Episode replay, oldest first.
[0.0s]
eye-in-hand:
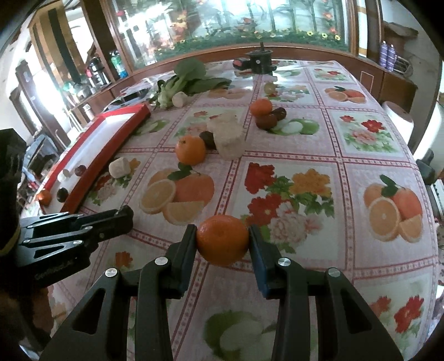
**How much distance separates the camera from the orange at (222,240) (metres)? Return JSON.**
{"result_m": 0.100}

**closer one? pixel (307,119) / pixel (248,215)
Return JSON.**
{"result": "pixel (248,215)"}

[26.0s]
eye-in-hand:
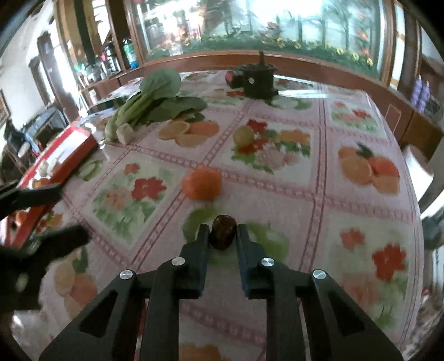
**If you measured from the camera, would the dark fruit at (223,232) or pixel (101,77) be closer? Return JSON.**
{"result": "dark fruit at (223,232)"}

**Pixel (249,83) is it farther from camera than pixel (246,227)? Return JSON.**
{"result": true}

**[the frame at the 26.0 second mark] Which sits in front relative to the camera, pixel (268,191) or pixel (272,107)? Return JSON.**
{"result": "pixel (268,191)"}

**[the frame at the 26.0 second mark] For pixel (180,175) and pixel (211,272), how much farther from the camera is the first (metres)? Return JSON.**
{"result_m": 0.064}

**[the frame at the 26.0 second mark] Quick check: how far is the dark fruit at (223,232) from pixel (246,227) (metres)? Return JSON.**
{"result_m": 0.016}

